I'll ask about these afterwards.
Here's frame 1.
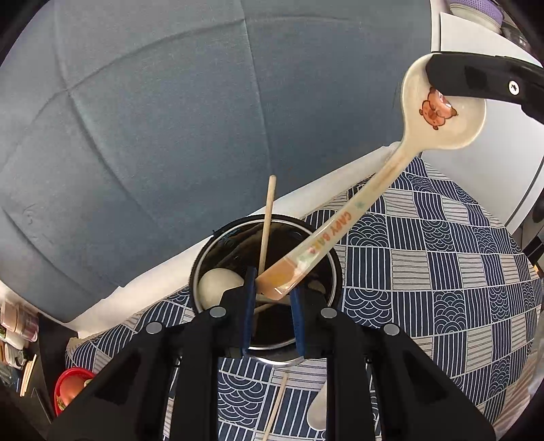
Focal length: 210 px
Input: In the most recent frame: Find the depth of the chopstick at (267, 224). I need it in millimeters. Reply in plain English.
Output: Looks like 155 mm.
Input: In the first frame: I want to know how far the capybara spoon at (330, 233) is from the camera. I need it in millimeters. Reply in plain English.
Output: Maybe 107 mm.
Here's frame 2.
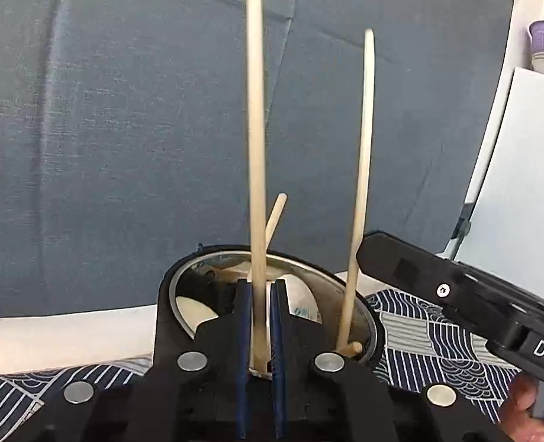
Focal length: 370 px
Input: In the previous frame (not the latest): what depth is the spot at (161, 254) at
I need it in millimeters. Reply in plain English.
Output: Depth: 315 mm.
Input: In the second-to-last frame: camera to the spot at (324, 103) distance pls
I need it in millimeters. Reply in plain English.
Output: Roughly 289 mm from the viewpoint.
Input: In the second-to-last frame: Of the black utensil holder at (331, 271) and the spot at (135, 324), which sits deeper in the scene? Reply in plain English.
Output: Looks like the spot at (135, 324).
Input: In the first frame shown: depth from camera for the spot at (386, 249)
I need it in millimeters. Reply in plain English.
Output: It's about 299 mm away.
